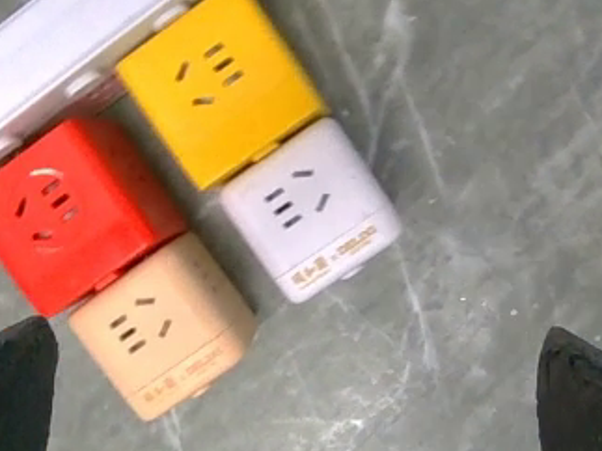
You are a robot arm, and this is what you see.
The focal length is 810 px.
Input: To carry something from the red cube adapter located at 71,211 over to the yellow cube adapter located at 213,79, which direction in the camera image does the arm travel, left or right?
Output: Right.
Input: If the photo is rotated 90 degrees clockwise, which ends up farther right: the beige cube adapter located at 164,330 or the red cube adapter located at 71,211?
Output: The red cube adapter.
Input: With the photo rotated by one half turn, is the yellow cube adapter located at 213,79 to the right or left of the red cube adapter located at 71,211?
Output: Left.
